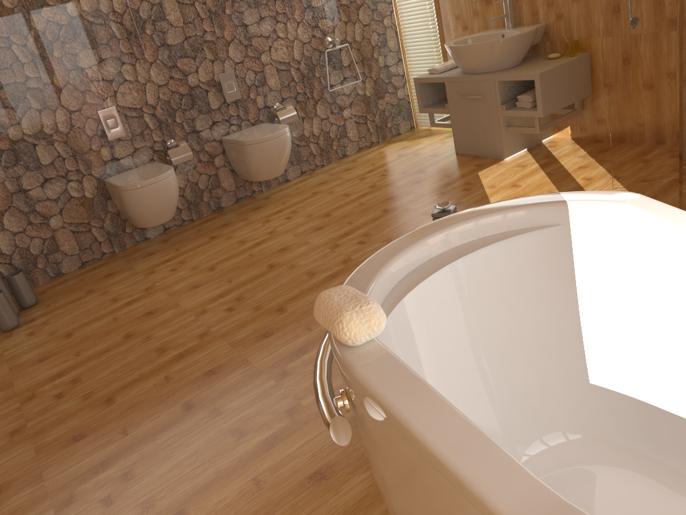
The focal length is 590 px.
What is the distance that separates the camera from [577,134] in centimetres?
408

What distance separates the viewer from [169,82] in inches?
160

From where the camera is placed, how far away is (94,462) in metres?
2.08

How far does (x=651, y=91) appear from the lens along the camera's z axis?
114 inches

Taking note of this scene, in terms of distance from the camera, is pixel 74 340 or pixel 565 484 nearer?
pixel 565 484

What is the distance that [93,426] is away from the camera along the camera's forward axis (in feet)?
7.50

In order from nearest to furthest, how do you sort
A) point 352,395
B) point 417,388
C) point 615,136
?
point 417,388
point 352,395
point 615,136

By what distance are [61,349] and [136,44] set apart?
2072 millimetres

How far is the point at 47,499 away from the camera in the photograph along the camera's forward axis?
1962 mm

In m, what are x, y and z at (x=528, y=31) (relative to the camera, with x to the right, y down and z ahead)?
(1.17, -1.43, 3.76)

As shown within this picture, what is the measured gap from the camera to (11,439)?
7.66 feet

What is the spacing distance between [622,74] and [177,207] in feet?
9.72

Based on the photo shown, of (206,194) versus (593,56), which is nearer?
(593,56)

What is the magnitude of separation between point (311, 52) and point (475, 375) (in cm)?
366

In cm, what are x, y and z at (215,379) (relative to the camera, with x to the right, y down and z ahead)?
(-51, 49, 238)

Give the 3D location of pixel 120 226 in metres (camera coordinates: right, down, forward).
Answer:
(-1.53, -0.21, 4.09)

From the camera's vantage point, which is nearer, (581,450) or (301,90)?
(581,450)

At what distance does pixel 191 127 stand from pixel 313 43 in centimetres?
119

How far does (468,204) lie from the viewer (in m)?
3.45

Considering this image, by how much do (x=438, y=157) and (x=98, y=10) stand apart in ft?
8.16

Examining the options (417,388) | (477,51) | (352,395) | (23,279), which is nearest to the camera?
(417,388)

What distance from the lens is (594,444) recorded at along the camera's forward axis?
1.55 meters

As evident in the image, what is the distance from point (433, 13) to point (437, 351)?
3907 mm
